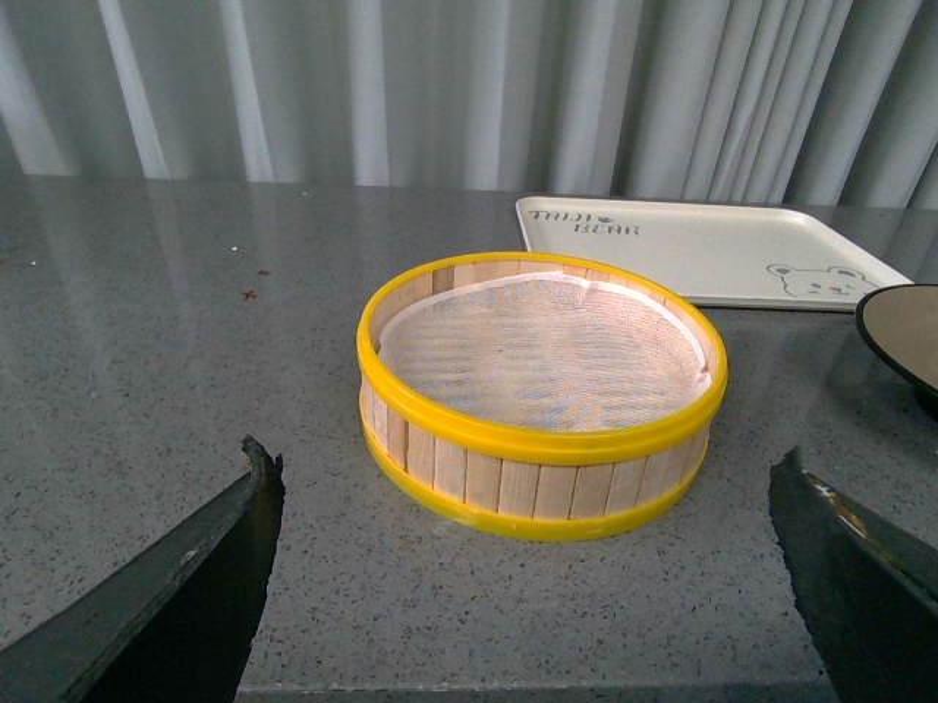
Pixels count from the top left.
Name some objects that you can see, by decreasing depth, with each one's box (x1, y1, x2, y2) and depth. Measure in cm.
1. white rectangular tray: [516, 196, 912, 310]; 64.7 cm
2. yellow round wooden basket: [356, 252, 728, 540]; 35.4 cm

